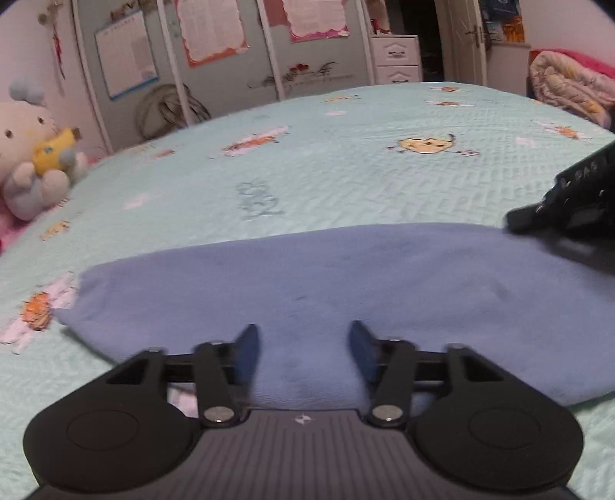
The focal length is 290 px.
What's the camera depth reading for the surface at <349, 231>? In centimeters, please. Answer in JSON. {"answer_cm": 22.2}
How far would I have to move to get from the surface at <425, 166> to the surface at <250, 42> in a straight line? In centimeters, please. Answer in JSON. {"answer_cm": 191.6}
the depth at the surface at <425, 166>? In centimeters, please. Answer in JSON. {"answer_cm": 32.5}
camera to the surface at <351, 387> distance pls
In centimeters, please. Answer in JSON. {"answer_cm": 12.4}
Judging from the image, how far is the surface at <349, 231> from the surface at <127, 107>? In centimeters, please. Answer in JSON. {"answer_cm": 222.5}
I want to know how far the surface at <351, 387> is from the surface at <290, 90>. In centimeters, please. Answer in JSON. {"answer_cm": 210.4}
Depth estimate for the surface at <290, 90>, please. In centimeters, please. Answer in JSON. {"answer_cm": 179.0}
